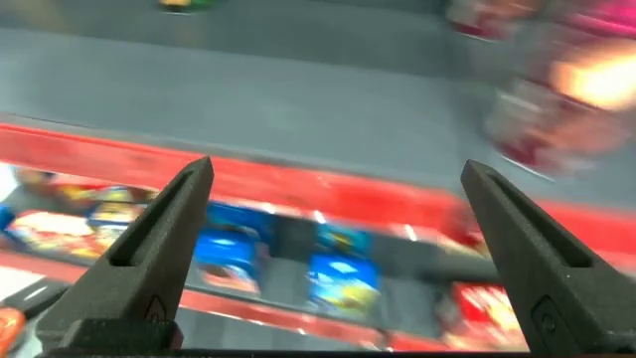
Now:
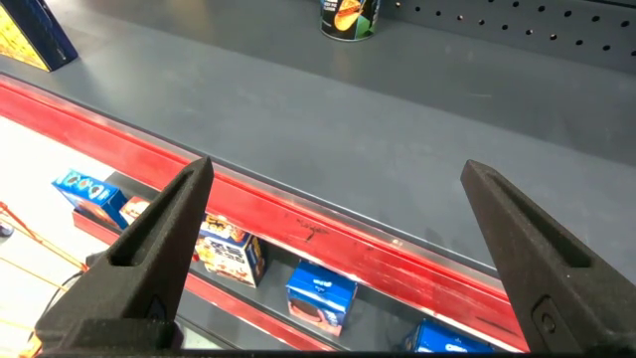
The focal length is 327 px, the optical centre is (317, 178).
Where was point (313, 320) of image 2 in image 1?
[226, 282]
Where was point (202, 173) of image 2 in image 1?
on the gripper
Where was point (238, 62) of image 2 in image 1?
[79, 44]
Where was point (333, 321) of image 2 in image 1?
[244, 276]
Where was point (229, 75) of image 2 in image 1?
[68, 56]
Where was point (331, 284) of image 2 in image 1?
[230, 242]
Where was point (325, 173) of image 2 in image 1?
[159, 120]
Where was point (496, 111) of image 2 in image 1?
[317, 51]
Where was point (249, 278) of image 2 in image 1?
hidden
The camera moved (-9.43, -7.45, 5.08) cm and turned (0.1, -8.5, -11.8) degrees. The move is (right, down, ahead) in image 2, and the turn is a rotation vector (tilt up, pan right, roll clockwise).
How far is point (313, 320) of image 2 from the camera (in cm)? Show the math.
In image 1: (226, 282)
Lens distortion: small
With the camera's turn undone = (226, 282) rotated by (-0.1, 8.5, 11.8) degrees = (258, 264)
Shift in y = 264 - 320 = -56 px
Pixels from centre = 264 - 178 = 86 px
Depth = (focal length · move down - pixels from centre · move ahead) / shift = (327 · (-7.45) - 86 · 5.08) / (-56) = (-2436.15 - 436.88) / (-56) = -2873.03 / (-56) = 51.3 cm
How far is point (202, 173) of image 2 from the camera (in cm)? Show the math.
In image 1: it moves with the camera, so can't triangulate
Depth ≈ 11.0 cm
